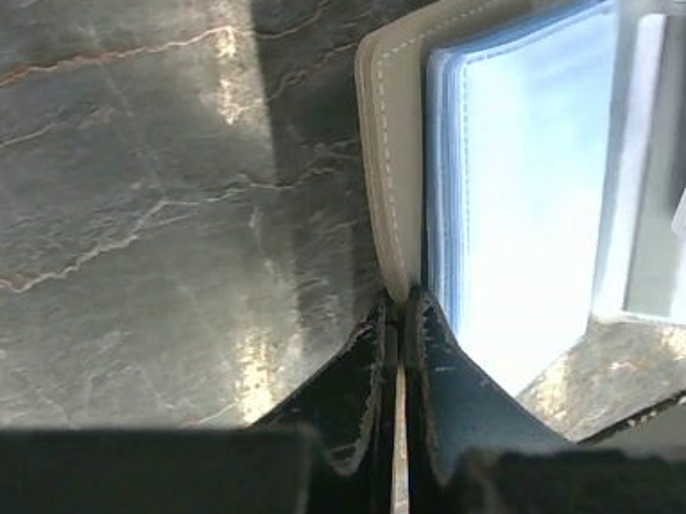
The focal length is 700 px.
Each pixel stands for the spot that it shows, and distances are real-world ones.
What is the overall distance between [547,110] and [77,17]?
90 mm

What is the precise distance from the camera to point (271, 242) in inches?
6.08

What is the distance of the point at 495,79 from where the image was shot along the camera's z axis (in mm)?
127

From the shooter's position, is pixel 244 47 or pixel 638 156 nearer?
pixel 244 47

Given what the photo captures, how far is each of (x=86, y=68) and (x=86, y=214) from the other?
27 millimetres

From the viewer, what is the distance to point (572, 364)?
23.0 centimetres

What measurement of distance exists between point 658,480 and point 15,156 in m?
0.118

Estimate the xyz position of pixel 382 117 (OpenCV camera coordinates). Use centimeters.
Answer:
(0.7, -2.5, 12.5)

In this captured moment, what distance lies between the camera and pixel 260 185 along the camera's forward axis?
0.481 ft

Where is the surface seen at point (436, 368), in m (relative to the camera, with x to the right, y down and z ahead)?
(0.014, 0.016, 0.102)

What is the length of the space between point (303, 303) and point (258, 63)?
0.058 meters

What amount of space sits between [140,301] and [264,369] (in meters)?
0.037

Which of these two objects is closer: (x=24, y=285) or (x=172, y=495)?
(x=172, y=495)

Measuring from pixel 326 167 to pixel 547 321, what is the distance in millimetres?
68

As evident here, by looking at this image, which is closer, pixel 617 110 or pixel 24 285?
pixel 24 285

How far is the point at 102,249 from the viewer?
13.8 centimetres

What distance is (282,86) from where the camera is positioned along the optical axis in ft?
0.454

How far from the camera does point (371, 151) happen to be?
0.130 meters

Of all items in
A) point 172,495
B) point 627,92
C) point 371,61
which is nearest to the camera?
point 172,495

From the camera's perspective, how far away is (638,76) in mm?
160

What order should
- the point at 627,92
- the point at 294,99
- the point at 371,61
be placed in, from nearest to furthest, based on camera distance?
the point at 371,61 < the point at 294,99 < the point at 627,92

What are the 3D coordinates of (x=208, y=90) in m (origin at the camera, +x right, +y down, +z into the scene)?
(-0.025, -0.031, 0.132)

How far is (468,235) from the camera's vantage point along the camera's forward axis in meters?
0.139
